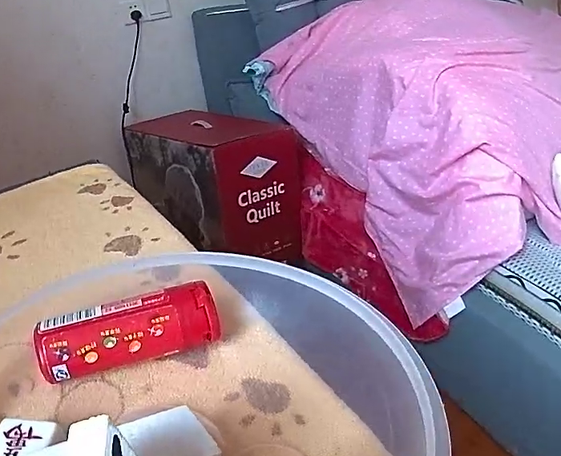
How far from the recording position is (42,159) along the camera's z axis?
147.4cm

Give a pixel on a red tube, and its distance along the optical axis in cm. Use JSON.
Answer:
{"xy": [129, 333], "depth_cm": 22.0}

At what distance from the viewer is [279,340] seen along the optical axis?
0.253m

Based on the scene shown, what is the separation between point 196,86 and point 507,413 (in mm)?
1397

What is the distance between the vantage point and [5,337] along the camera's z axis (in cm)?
21.5

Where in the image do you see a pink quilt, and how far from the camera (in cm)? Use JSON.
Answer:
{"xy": [445, 133], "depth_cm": 99.8}

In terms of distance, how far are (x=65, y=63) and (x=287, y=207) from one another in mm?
832

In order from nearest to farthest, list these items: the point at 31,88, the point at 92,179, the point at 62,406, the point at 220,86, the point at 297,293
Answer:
1. the point at 62,406
2. the point at 297,293
3. the point at 92,179
4. the point at 31,88
5. the point at 220,86

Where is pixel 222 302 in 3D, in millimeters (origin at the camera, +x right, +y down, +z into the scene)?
(-32, 41, 269)

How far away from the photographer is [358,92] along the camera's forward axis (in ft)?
3.932

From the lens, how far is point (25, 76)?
4.521 ft

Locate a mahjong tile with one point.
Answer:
(21,441)

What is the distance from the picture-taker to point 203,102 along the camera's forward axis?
1.751 m

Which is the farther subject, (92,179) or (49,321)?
(92,179)

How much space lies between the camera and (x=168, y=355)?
0.241 m

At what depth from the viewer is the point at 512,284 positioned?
957mm

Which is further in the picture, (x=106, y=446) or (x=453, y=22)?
(x=453, y=22)

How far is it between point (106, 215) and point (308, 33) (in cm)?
132.8

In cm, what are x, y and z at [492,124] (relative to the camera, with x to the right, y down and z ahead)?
(44.3, -23.7, 95.2)

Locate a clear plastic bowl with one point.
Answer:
(421,373)

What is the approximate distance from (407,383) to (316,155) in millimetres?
1228
